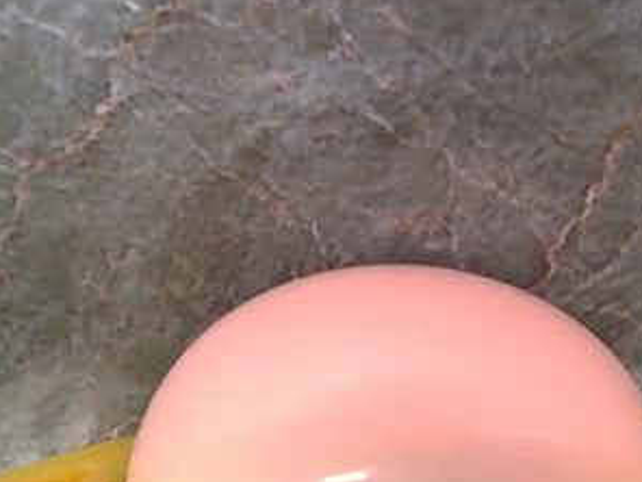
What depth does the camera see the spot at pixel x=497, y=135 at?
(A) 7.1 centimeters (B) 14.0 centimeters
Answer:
(A) 7.1 centimeters
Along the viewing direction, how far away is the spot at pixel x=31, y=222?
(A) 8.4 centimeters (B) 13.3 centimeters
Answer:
(A) 8.4 centimeters
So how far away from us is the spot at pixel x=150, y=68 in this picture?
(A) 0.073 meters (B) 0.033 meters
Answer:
(A) 0.073 meters
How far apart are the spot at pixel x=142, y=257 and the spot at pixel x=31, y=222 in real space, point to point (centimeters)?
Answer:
1.1 centimeters.
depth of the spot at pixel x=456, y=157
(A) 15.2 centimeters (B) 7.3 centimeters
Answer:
(B) 7.3 centimeters
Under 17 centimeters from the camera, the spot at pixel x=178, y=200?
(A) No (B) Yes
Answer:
(B) Yes
